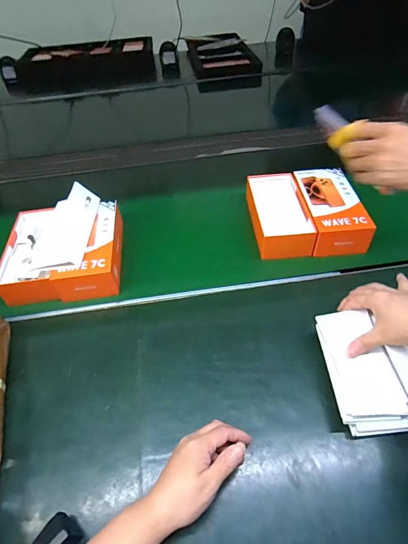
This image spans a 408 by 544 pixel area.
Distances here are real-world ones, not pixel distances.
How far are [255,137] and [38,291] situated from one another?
2.018 ft

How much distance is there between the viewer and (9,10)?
1155 millimetres

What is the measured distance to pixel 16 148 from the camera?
1.347 meters

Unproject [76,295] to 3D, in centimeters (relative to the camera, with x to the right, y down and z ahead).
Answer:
(-20.0, 3.7, 53.2)

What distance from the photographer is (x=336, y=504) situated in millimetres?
360

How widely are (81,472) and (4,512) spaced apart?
0.083m

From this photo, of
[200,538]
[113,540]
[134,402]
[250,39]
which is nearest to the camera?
[113,540]

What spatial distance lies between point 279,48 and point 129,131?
0.640 m

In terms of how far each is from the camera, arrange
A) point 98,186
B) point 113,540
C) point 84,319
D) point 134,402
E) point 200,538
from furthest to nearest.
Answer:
point 98,186 > point 84,319 > point 134,402 > point 200,538 > point 113,540

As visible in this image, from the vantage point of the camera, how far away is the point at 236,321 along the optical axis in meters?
0.503

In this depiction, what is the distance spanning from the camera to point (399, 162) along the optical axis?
0.389 metres

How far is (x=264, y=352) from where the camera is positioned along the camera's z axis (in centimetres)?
47.4

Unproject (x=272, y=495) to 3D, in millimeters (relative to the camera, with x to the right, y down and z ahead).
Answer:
(74, 240, 365)

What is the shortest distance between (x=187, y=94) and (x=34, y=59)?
0.561m

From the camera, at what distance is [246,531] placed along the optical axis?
1.142 feet

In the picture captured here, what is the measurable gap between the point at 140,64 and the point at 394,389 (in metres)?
1.436

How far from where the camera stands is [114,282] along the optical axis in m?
0.530

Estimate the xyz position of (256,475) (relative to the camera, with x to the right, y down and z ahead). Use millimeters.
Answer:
(59, 227, 379)

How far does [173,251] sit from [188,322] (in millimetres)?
179

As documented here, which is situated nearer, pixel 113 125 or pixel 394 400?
pixel 394 400

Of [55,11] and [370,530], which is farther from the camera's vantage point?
[55,11]

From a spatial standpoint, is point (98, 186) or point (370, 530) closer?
point (370, 530)

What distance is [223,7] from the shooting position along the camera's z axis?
51.29 inches
